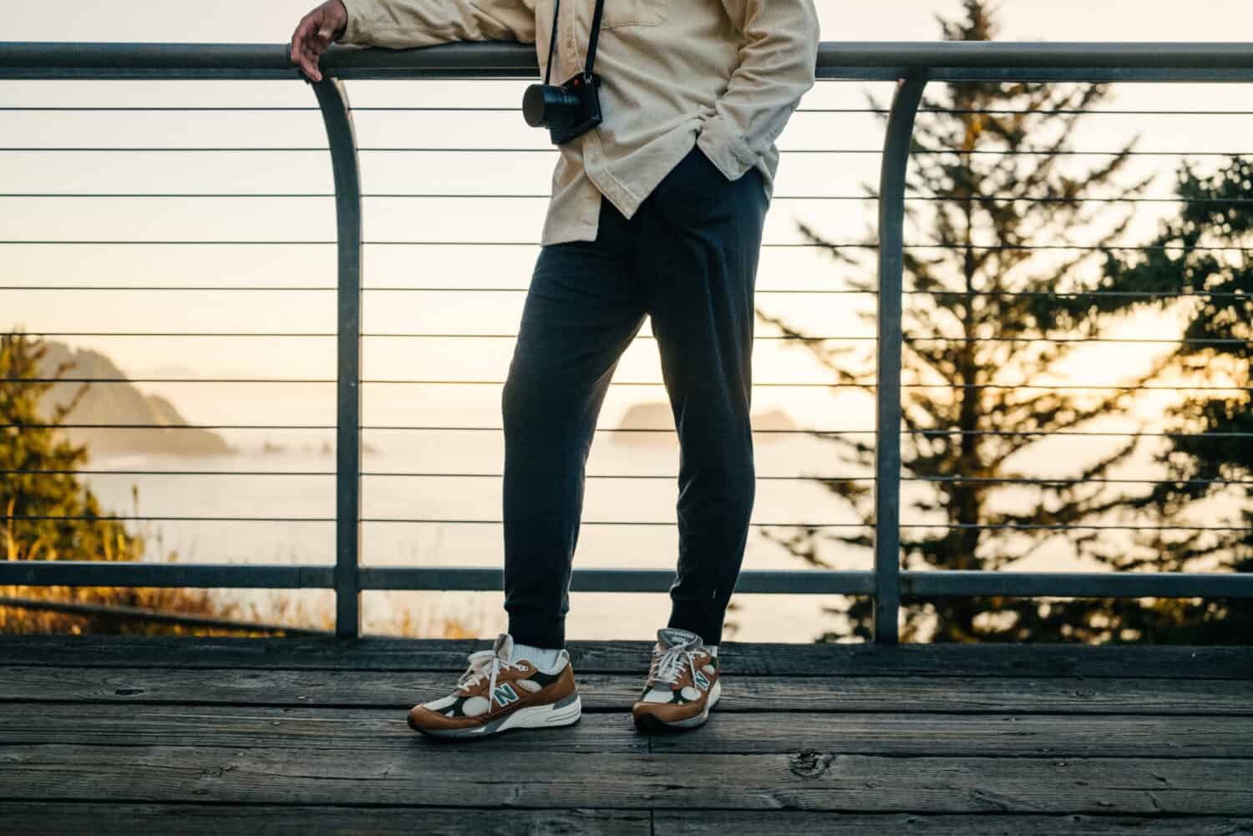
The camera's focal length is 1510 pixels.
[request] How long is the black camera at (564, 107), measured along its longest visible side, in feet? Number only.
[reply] 0.4
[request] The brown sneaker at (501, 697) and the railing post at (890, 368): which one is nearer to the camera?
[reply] brown sneaker
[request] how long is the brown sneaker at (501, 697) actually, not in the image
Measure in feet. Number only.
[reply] 0.9
